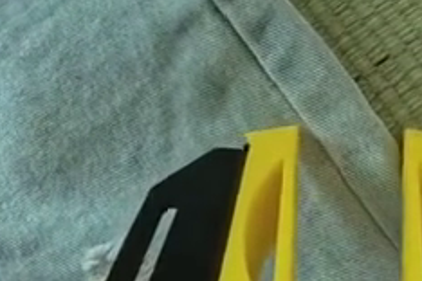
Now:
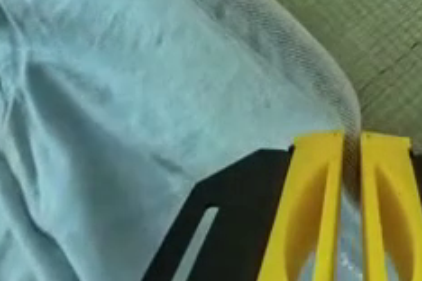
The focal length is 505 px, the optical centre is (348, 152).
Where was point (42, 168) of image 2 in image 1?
out of view
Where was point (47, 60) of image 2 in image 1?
out of view
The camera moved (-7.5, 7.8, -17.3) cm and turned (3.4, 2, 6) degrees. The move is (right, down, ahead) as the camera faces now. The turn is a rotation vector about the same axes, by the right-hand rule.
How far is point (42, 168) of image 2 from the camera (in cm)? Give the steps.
Same point in image 1: out of view, so can't triangulate
Estimated depth: about 35.0 cm
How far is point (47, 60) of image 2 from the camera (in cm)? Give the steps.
Same point in image 1: out of view, so can't triangulate
Estimated depth: about 37.0 cm
